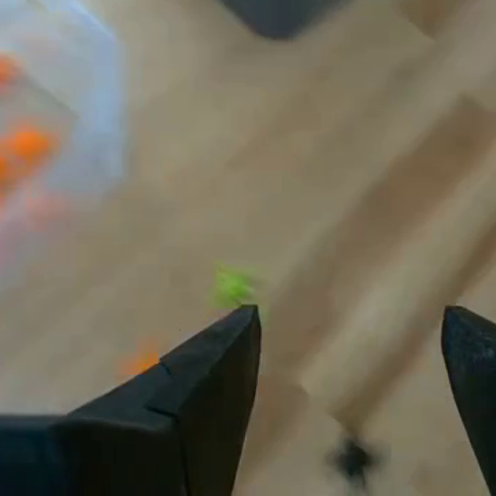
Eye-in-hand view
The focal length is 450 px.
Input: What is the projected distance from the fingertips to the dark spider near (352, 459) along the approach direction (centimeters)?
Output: 8.3
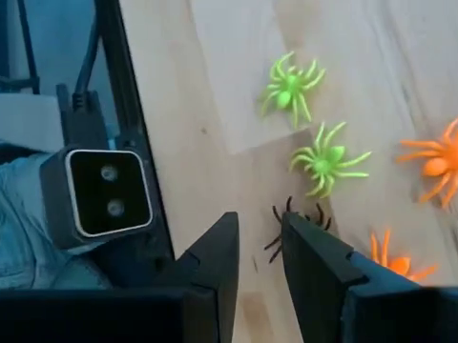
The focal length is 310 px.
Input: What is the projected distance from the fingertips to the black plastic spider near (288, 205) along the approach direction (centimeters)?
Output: 3.1
